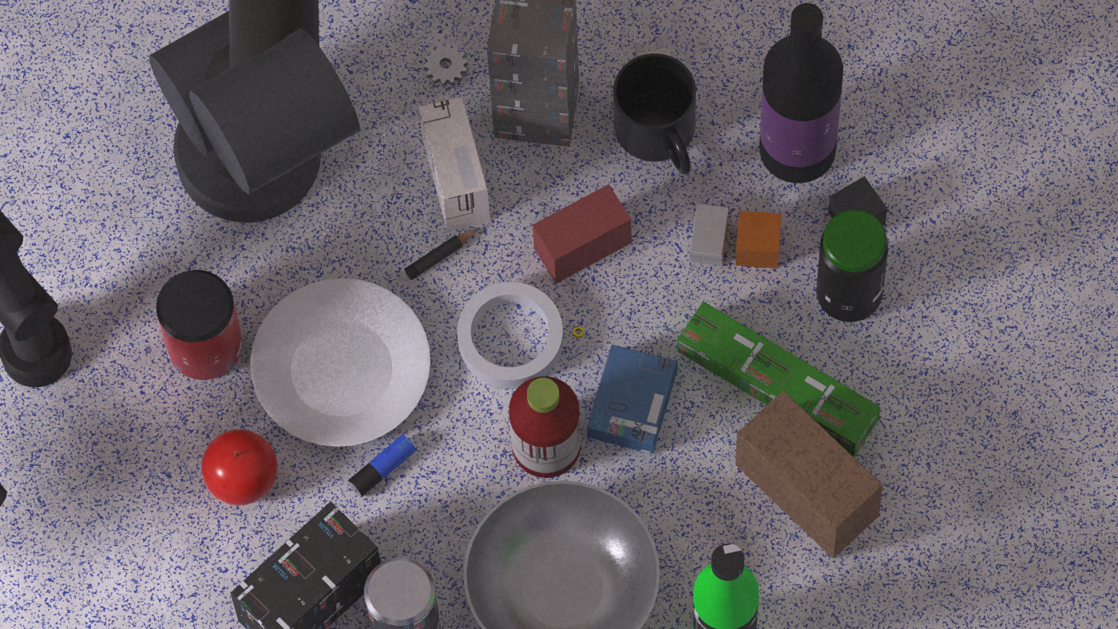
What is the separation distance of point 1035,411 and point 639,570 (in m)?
0.418

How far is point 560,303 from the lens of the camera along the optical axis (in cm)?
442.5

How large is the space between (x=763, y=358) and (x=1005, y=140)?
34.7 centimetres

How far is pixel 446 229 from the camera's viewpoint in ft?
14.604

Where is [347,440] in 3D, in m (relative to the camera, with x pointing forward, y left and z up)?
(4.354, 0.203, -0.121)

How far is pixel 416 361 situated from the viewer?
4387mm

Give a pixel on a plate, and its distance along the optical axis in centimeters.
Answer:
[340,362], 440.2 centimeters

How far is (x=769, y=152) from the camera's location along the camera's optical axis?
4430mm

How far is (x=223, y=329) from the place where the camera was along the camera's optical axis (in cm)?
430.8

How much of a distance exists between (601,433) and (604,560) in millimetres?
124

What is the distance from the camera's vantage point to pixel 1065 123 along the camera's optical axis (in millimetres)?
4485

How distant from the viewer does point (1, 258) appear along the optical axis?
410.6 centimetres

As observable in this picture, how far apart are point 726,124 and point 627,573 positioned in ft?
1.585

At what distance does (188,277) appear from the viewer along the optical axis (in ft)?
14.185

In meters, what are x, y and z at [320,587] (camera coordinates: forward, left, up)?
(4.230, 0.222, -0.255)

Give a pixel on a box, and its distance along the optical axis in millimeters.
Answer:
[776, 375], 4352 millimeters
